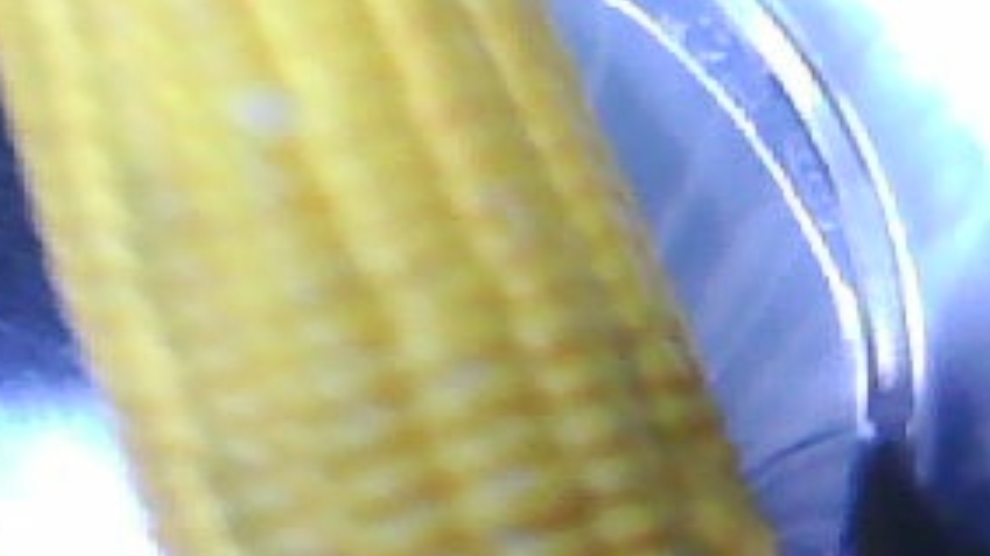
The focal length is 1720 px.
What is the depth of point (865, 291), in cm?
18.3
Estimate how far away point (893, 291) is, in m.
0.179
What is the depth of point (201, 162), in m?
0.107
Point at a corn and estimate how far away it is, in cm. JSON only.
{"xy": [358, 358], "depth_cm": 10.3}
